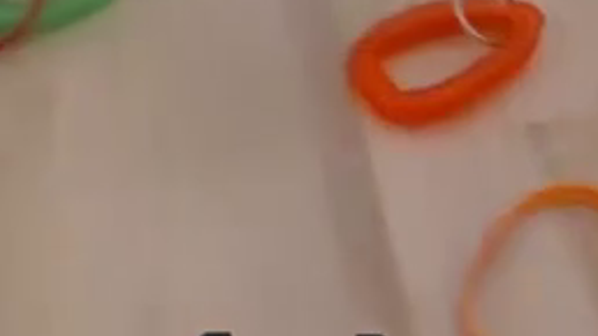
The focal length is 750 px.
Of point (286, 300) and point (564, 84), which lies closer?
point (286, 300)

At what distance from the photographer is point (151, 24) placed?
25.8cm

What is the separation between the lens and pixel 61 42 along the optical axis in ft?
0.838

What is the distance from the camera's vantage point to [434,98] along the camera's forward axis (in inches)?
8.86

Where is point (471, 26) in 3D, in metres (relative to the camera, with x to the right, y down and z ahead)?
(0.053, -0.043, 0.244)

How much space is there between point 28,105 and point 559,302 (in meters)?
0.170

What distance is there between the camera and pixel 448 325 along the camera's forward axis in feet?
0.633

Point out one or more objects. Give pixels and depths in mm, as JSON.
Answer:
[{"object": "table", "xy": [61, 237], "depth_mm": 213}]

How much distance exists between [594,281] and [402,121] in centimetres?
6.9

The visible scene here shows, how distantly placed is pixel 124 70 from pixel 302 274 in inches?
3.76

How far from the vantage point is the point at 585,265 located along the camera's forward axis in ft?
0.659

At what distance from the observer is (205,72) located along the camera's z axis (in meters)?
0.245

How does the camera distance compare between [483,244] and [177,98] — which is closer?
[483,244]

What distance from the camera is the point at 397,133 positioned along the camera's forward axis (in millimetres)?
227

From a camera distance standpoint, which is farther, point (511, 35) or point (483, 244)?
point (511, 35)

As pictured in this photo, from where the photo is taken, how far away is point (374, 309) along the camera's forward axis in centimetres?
19.6

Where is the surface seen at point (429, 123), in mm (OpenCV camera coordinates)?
(38, -12, 228)

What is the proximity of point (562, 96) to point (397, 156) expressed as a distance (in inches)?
2.07
